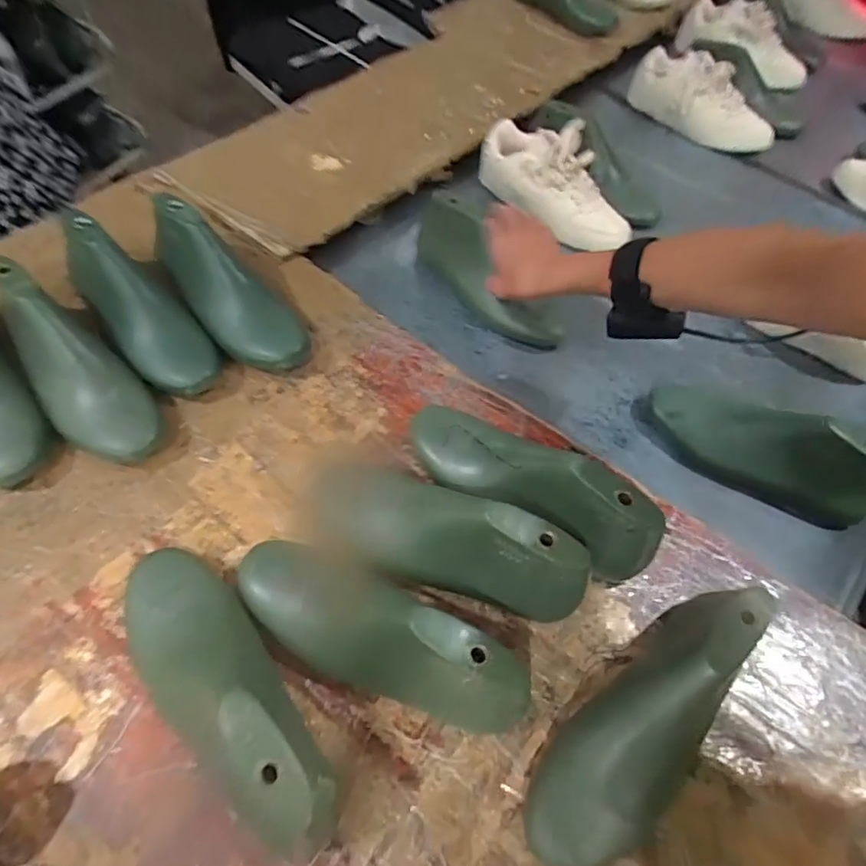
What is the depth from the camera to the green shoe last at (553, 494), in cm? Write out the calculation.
Opposite edges: (417, 413), (655, 555)
Real span across the view ≈ 25.2 cm
Span in the image = √((655 − 417)² + (555 − 413)²) = 277 px
Focal length ≈ 570 px
Depth = focal length × real span ÷ span in the image = 570 × 25.2 ÷ 277 = 51.9 cm
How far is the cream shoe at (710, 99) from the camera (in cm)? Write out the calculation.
Opposite edges: (636, 67), (775, 137)
Real span across the view ≈ 28.6 cm
Span in the image = √((775 − 636)² + (137 − 67)²) = 156 px
Depth = focal length × real span ÷ span in the image = 570 × 28.6 ÷ 156 = 104.5 cm
